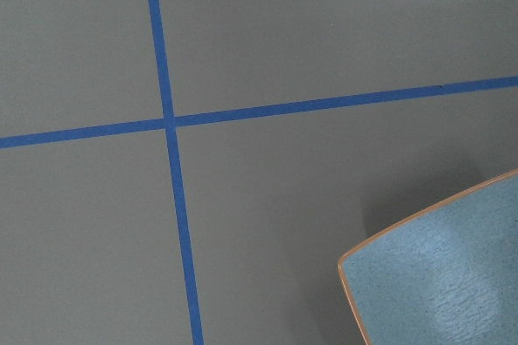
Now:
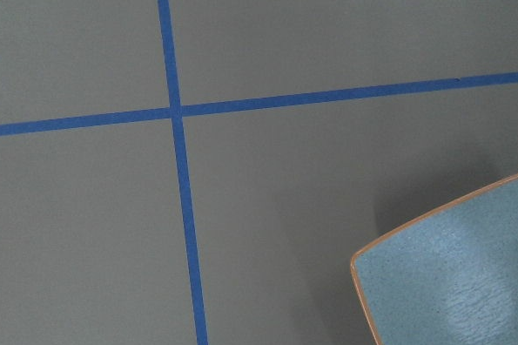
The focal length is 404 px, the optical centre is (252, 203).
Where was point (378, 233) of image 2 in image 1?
[367, 235]
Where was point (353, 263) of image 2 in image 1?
[340, 265]
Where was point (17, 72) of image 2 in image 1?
[16, 87]
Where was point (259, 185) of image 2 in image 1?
[250, 191]
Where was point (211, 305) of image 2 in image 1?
[207, 308]
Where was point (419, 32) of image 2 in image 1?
[402, 41]
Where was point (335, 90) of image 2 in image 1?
[323, 98]
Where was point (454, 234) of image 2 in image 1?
[438, 236]
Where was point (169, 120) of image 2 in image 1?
[163, 131]
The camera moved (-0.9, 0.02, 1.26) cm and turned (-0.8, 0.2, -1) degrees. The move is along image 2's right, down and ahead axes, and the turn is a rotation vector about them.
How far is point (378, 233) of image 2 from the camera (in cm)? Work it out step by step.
Match in image 1: (367, 235)
Lens distortion: small
Corrected for the turn = (367, 235) rotated by (0.8, -0.2, 1) degrees = (365, 231)
Parallax in x = 365 − 378 = -13 px
Pixels from centre = 365 − 252 = 113 px
Depth = (focal length × move right − pixels from centre × move ahead) ÷ parallax = (404 × (-0.9) − 113 × 1.26) ÷ (-13) = (-363.6 − 142.38) ÷ (-13) = -505.98 ÷ (-13) = 38.9 cm
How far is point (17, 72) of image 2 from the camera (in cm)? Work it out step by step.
Match in image 1: (16, 87)
Lens distortion: small
Corrected for the turn = (16, 87) rotated by (0.8, -0.2, 1) degrees = (15, 76)
Parallax in y = 76 − 72 = 4 px, too small to triangulate
Depth by eye ≈ 37.0 cm
